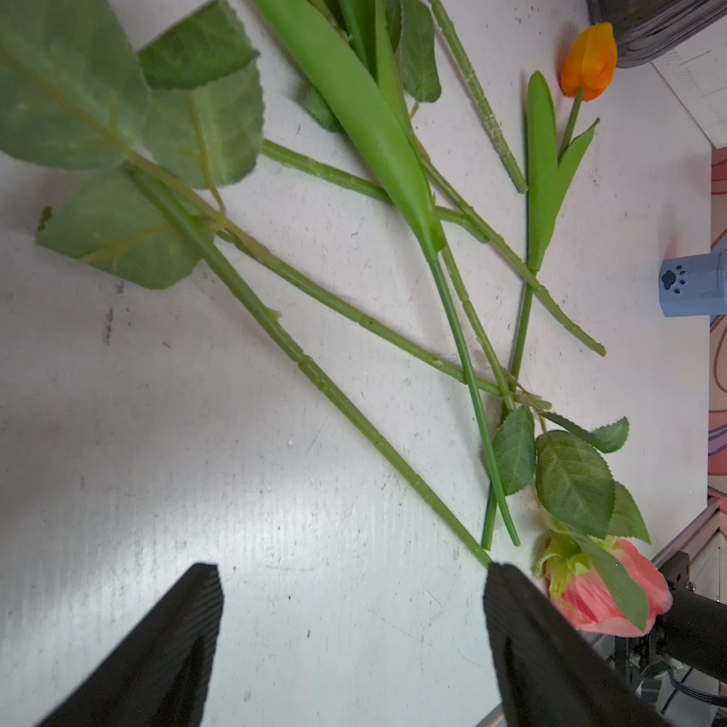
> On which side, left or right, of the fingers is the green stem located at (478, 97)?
right
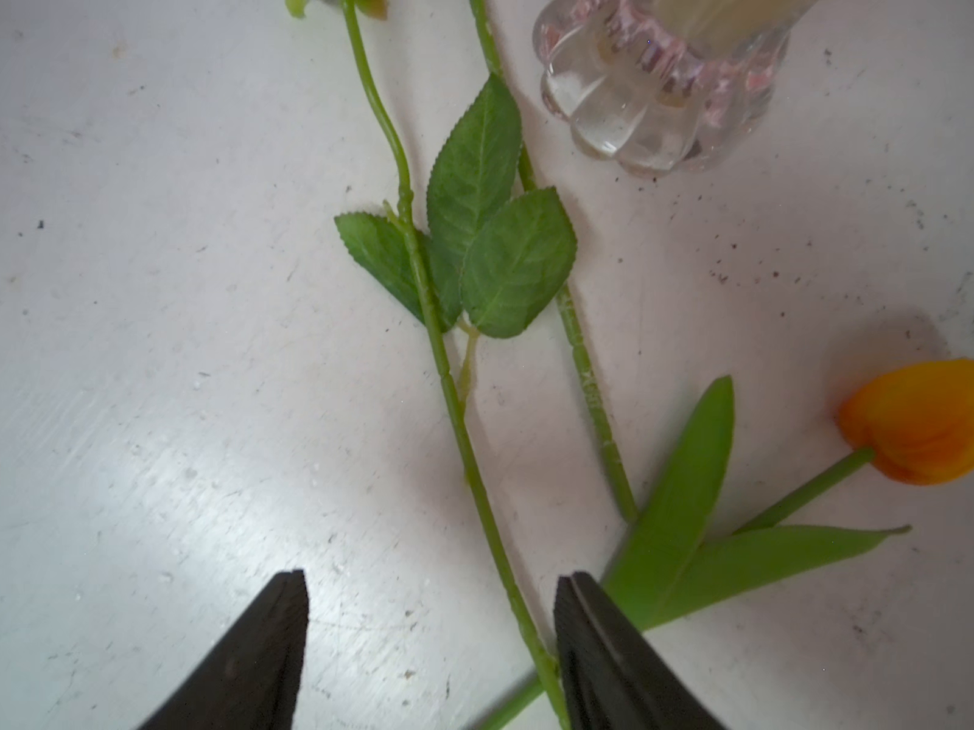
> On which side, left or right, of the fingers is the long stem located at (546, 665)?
right
